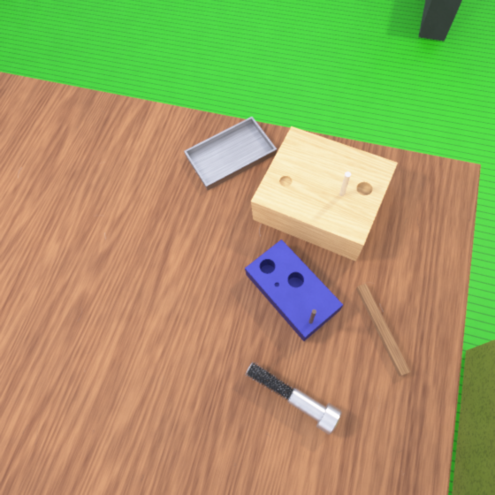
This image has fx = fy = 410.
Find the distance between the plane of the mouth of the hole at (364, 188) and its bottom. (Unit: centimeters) Around 1 centimeter.
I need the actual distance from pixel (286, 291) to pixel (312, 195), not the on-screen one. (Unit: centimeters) Around 11 centimeters.
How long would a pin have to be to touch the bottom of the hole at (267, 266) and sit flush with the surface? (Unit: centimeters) Around 2 centimeters.
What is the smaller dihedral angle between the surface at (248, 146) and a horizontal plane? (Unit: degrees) Around 0°.
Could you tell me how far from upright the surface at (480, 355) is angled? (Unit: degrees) Around 0°.
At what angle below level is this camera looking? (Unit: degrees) Around 67°.
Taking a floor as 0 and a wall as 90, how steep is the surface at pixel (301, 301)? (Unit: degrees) Around 0°.
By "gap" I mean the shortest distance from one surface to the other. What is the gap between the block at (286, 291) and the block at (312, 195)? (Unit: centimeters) Around 2 centimeters.
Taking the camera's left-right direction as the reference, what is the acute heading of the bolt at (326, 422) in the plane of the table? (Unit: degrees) Around 32°.
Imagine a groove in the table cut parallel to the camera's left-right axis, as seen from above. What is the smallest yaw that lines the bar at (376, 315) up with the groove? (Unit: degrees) Around 70°.
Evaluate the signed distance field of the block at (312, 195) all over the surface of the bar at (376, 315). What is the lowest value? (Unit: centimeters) Around 3 centimeters.
